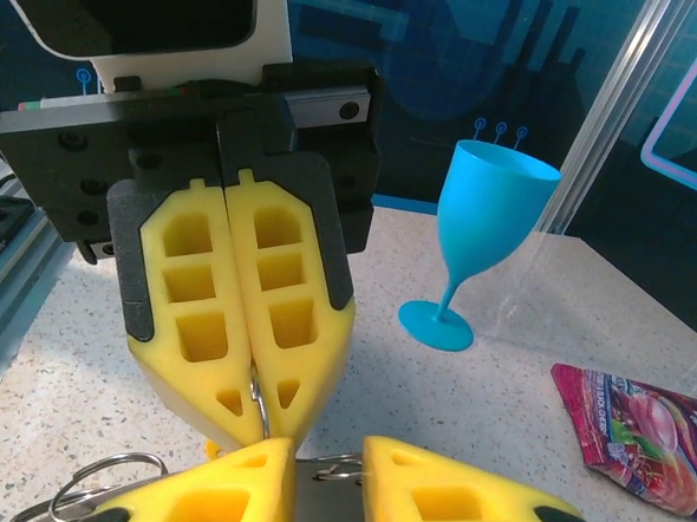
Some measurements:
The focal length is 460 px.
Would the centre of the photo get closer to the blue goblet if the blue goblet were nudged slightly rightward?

no

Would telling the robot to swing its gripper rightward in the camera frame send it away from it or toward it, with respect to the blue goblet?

toward it

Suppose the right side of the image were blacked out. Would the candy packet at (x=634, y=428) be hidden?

yes

